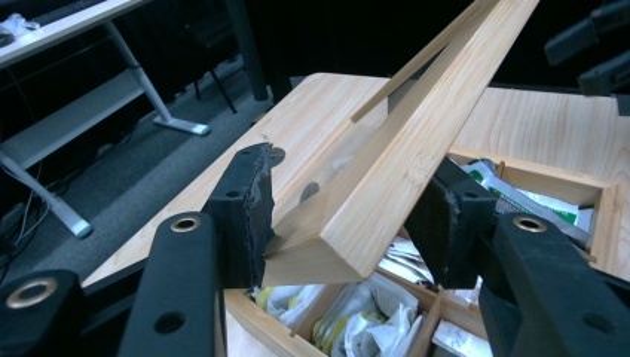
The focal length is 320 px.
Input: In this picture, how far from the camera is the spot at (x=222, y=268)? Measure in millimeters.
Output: Around 78 millimeters.
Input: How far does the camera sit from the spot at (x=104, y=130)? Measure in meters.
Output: Roughly 2.00 meters from the viewpoint.
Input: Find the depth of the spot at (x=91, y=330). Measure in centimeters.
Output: Close to 6 centimeters.
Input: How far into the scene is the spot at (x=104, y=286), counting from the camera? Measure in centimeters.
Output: Around 6 centimeters.
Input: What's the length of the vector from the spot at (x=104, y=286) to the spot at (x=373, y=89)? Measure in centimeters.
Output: Roughly 54 centimeters in a straight line.
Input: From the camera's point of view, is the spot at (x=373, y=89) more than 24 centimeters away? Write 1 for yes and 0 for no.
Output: 1
